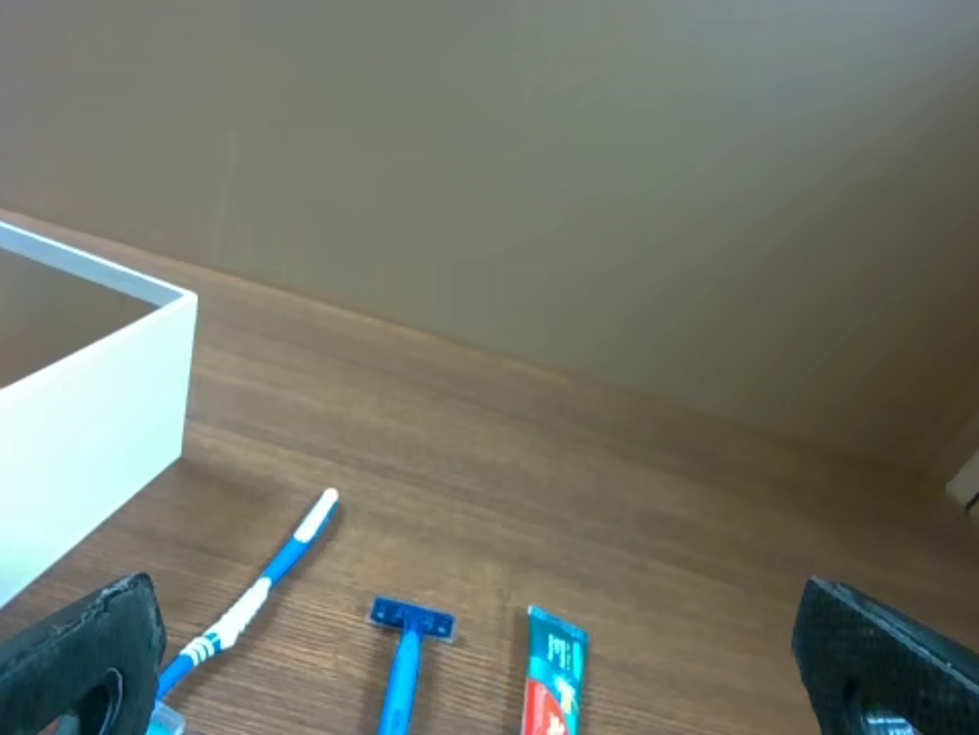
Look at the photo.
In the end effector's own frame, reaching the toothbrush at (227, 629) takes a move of 0.113 metres left, 0.144 metres down and 0.133 metres forward.
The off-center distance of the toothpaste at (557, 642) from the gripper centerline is 0.030 metres right.
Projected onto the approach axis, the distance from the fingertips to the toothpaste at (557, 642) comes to 0.169 metres.
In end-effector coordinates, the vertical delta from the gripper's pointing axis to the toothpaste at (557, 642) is 0.188 metres down.
